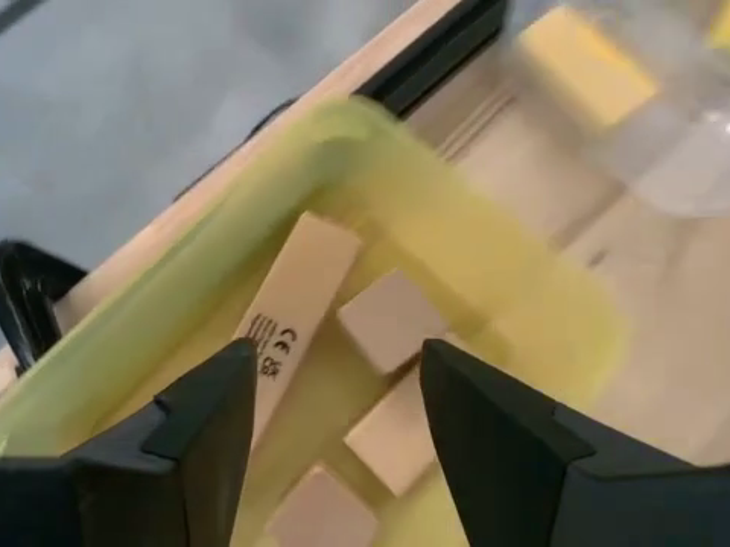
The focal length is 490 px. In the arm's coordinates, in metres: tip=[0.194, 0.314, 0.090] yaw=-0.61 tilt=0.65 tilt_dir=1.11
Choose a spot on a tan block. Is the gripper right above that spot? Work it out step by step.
Tan block: at (388, 318)
Spot straight below the gripper: (355, 392)
Gap right in the picture ≈ 0.014 m
Gap up in the picture ≈ 0.026 m
Picture right, in the arm's axes = (cos(yaw), sin(yaw)) = (cos(-0.61), sin(-0.61)) = (0.820, -0.573)
Picture up, in the arm's axes = (-sin(yaw), cos(yaw)) = (0.573, 0.820)
Move = gap right * picture right + gap up * picture up = 0.014 * (0.820, -0.573) + 0.026 * (0.573, 0.820) = (0.026, 0.013) m
Target = tip + move = (0.194, 0.314) + (0.026, 0.013) = (0.220, 0.327) m
Length of the move = sqrt(0.026^2 + 0.013^2) = 0.029 m
Lined up (within 0.02 m)? 0.029 >= 0.02, so no
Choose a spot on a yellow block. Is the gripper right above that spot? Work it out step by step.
Yellow block: at (598, 82)
Spot straight below the gripper: (355, 392)
Gap right in the picture ≈ 0.109 m
Gap up in the picture ≈ 0.129 m
Picture right, in the arm's axes = (cos(yaw), sin(yaw)) = (cos(-0.61), sin(-0.61)) = (0.820, -0.573)
Picture up, in the arm's axes = (-sin(yaw), cos(yaw)) = (0.573, 0.820)
Move = gap right * picture right + gap up * picture up = 0.109 * (0.820, -0.573) + 0.129 * (0.573, 0.820) = (0.163, 0.043) m
Target = tip + move = (0.194, 0.314) + (0.163, 0.043) = (0.357, 0.357) m
Length of the move = sqrt(0.163^2 + 0.043^2) = 0.169 m
Lined up (within 0.02 m)? 0.169 >= 0.02, so no
